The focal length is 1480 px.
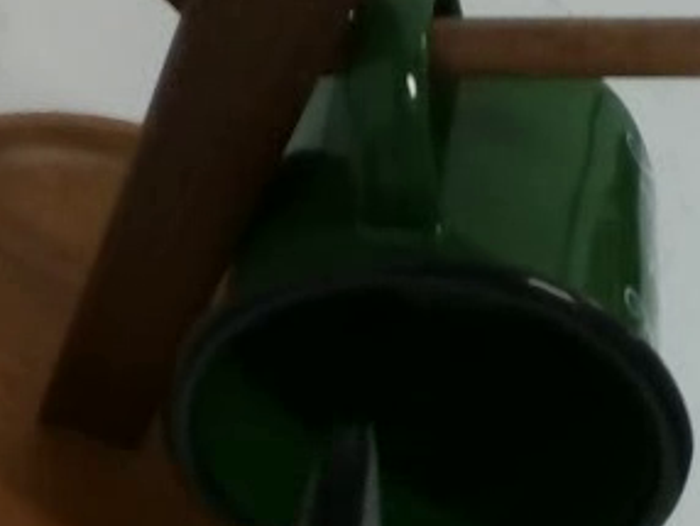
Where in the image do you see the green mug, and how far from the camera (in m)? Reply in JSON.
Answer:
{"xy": [522, 187], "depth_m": 0.247}

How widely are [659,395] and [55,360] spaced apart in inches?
4.91

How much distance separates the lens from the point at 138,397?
30.5cm

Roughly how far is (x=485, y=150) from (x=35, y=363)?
4.92 inches

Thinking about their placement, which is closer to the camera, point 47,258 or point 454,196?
point 454,196

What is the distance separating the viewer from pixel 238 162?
246mm

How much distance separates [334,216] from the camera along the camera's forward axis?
23.9 centimetres

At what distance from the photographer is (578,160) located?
0.26 meters

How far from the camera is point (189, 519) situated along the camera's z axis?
31.7cm

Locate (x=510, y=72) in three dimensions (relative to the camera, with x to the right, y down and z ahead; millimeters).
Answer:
(25, -30, 231)

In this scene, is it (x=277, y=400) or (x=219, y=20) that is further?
(x=277, y=400)

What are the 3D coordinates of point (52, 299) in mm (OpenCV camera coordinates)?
(-66, 8, 338)

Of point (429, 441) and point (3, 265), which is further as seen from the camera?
point (3, 265)

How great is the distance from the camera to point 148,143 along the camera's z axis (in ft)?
0.81

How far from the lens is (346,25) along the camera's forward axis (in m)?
0.23

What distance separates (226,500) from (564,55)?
0.334 ft

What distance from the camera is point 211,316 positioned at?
0.24 meters

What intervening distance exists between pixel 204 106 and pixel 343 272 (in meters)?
0.04
